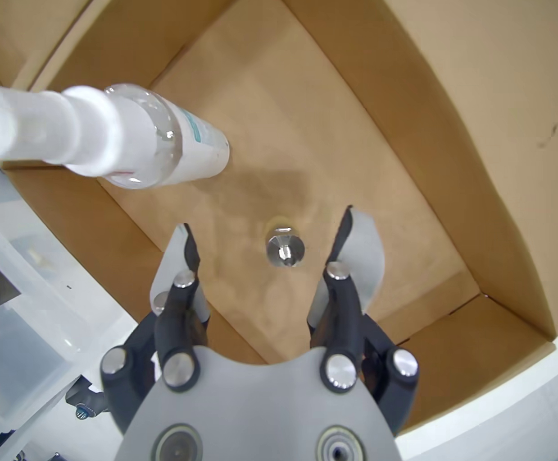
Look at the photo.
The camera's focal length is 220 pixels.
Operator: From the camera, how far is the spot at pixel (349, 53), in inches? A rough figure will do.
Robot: 5 inches.
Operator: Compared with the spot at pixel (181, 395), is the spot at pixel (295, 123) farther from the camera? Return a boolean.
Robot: True
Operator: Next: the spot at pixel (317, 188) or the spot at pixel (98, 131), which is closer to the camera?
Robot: The spot at pixel (98, 131).
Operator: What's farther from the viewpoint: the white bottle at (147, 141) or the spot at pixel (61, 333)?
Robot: The spot at pixel (61, 333).
